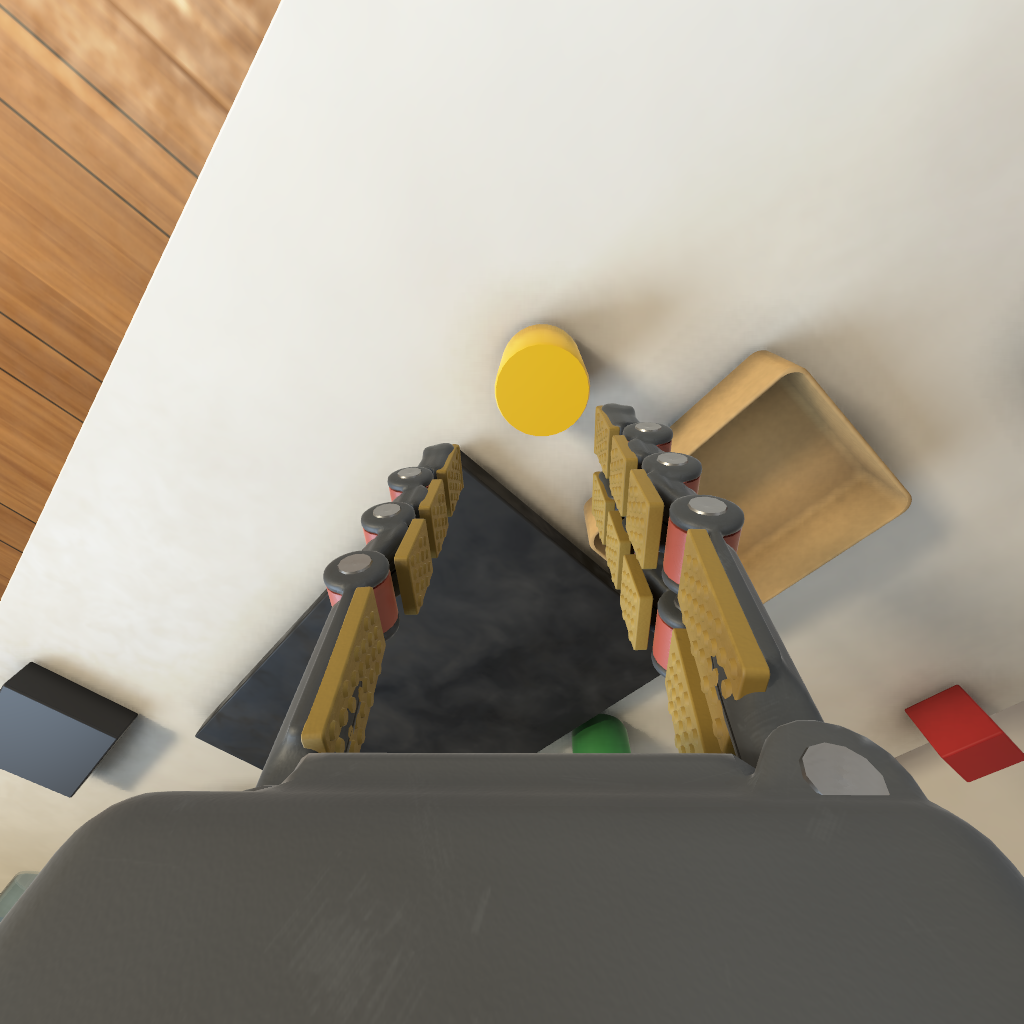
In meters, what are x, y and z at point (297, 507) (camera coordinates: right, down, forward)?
(-0.167, -0.004, 0.376)

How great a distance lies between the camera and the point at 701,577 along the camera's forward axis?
8.6 cm

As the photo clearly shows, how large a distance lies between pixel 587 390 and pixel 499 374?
0.157 ft

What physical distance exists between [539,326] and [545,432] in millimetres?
72

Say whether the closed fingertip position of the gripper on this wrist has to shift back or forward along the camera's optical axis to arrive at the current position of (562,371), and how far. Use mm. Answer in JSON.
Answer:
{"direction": "forward", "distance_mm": 85}

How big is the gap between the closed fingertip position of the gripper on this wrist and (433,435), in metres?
0.189

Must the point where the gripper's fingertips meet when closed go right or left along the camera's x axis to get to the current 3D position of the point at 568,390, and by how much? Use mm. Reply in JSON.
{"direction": "right", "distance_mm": 25}

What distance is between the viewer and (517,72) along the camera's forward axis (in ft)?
0.801

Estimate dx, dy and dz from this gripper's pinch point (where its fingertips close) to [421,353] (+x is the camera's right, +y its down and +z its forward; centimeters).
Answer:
(-6.4, -9.4, 14.6)

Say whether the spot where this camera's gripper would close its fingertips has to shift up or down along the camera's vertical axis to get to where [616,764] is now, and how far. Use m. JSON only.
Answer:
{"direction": "down", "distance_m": 0.038}

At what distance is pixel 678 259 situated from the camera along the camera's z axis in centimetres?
28.1

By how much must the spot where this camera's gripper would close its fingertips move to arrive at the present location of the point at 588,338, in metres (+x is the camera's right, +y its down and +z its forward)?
(0.043, -0.101, 0.136)

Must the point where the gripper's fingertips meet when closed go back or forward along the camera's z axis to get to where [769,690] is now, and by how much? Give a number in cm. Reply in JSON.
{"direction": "back", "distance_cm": 10.3}

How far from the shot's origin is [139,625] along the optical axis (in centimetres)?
44.5

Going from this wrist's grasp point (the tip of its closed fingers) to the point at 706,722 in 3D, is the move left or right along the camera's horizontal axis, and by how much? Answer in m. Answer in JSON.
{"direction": "right", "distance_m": 0.030}

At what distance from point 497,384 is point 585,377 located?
0.047m

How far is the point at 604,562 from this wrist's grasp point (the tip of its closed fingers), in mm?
236

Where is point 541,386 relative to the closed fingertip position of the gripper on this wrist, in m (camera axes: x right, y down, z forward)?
(0.011, -0.058, 0.090)

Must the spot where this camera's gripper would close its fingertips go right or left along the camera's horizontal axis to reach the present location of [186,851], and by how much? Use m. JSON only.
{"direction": "left", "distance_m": 0.035}

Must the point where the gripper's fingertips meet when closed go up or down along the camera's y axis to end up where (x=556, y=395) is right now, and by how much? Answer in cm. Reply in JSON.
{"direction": "up", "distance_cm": 5.4}
